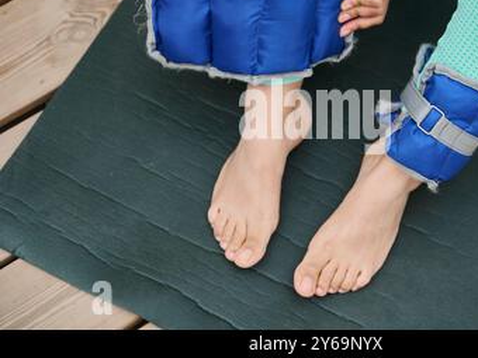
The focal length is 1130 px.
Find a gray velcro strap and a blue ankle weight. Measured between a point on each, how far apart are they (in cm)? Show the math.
Gray velcro strap: at (442, 125), depth ≈ 146.0 cm
Blue ankle weight: at (248, 17), depth ≈ 144.1 cm
Difference across the image ≈ 28.6 cm
Depth difference = 146.0 - 144.1 = 1.9 cm
Straight-line distance = sqrt(difference across the image^2 + depth difference^2) = sqrt(28.6^2 + 1.9^2) = 28.7 cm
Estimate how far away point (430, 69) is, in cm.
145.0
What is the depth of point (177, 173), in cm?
160.1
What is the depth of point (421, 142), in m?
1.48
